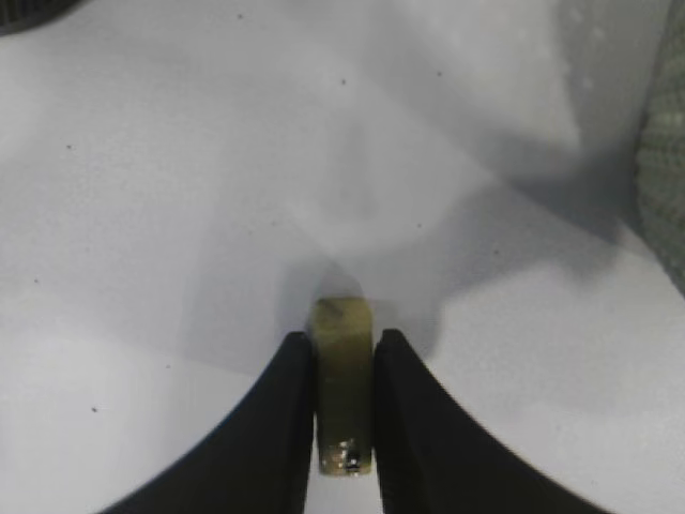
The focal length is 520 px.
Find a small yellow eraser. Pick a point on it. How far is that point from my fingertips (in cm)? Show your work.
Where the fingertips would meet: pixel (339, 347), depth ≈ 12.1 cm
Small yellow eraser: pixel (343, 375), depth ≈ 10.7 cm
Forward = object depth − fingertip depth = 10.7 − 12.1 = -1.4 cm
Right of the fingertips ≈ 0.1 cm
Down from the fingertips ≈ 0.3 cm
Straight-line distance = √(forward² + right² + down²) = √((-1.4)² + 0.1² + 0.3²) = 1.4 cm
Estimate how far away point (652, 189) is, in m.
0.10
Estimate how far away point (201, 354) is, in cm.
12.8
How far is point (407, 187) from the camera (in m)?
0.12
